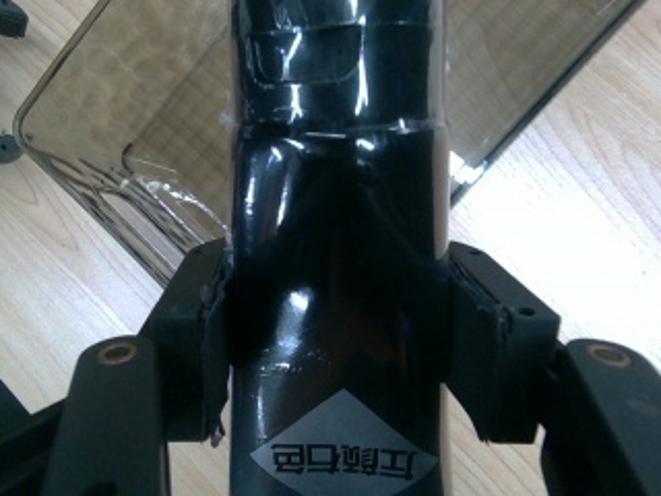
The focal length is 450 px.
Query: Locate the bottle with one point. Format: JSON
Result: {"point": [337, 207]}
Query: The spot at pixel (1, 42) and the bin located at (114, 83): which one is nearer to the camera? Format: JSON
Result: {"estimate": "bin located at (114, 83)"}
